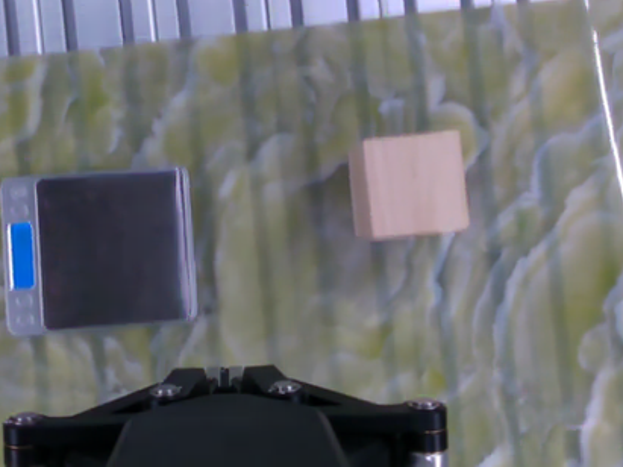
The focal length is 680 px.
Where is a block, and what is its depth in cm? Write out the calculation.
Position in the image: (408, 181)
Edges: (403, 136), (413, 236)
Apparent size = √((413 − 403)² + (236 − 136)²) = 100 px
True size ≈ 6.1 cm
Distance from the camera = focal length × true size ÷ apparent size = 680 × 6.1 ÷ 100 = 41.5 cm
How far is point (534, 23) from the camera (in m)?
0.479
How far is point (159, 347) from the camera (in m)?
0.455
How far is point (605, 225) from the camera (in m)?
0.471
